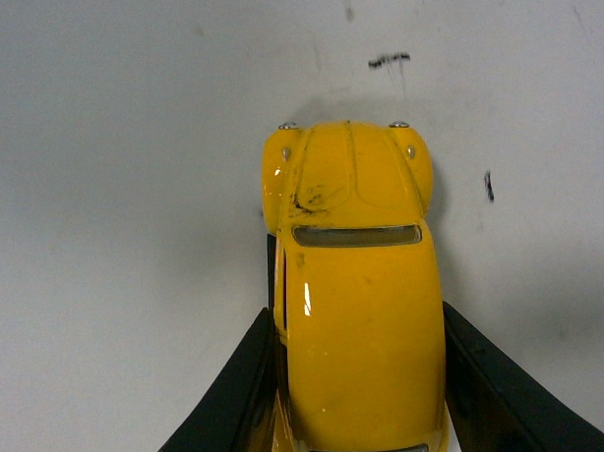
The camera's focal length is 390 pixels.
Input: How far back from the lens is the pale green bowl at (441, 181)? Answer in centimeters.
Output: I can't answer that: there isn't a pale green bowl in the photo.
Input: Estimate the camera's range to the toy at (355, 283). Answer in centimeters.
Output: 8.1 cm
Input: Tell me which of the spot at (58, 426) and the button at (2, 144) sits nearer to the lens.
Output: This image doesn't seem to have a button in it.
